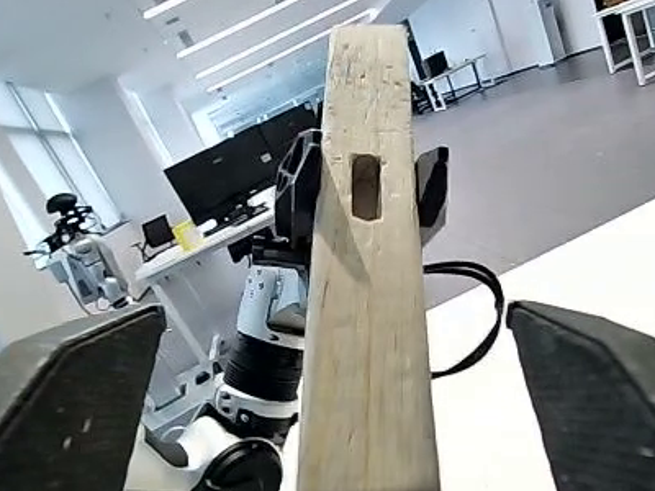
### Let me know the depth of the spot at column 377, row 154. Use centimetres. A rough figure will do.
13 cm.

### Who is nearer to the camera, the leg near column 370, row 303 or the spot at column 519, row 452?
The leg near column 370, row 303.

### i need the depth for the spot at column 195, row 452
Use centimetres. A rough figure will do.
34 cm.

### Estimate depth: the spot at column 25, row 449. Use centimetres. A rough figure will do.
6 cm.

